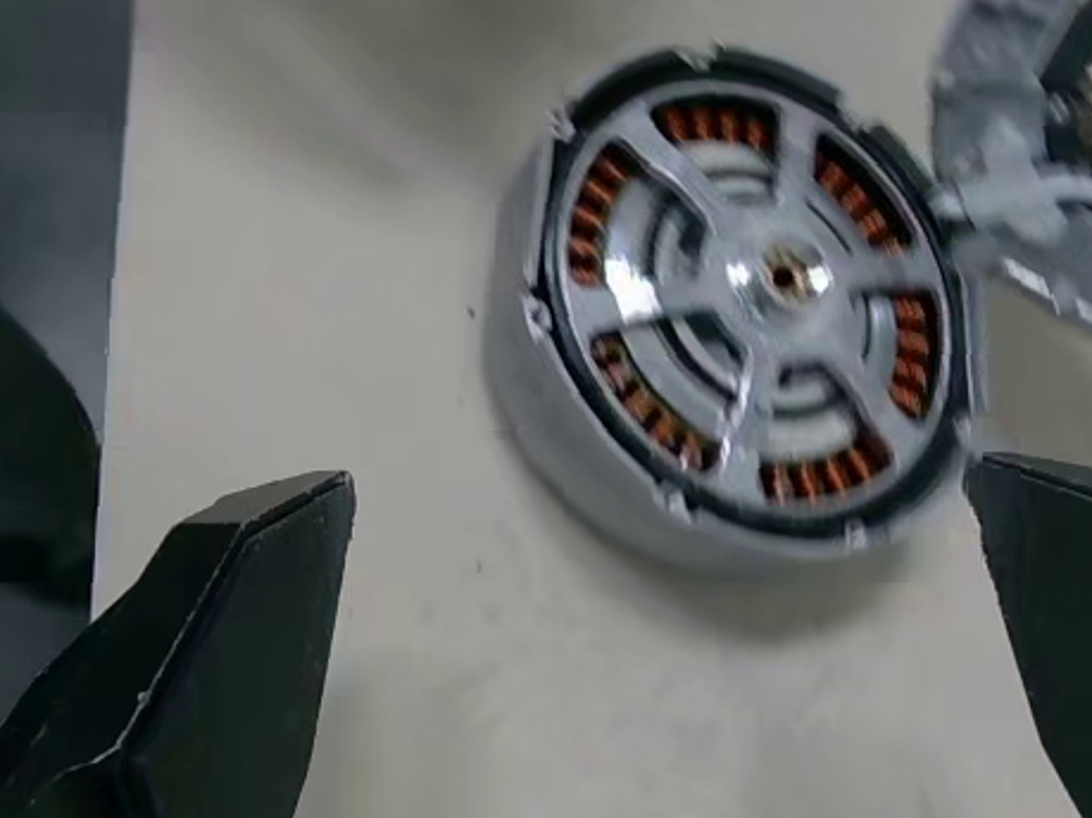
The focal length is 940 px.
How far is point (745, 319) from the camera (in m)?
0.155
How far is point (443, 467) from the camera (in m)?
0.160
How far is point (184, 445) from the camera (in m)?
0.146
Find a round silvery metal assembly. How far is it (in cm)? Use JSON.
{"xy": [731, 326], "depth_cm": 15.4}
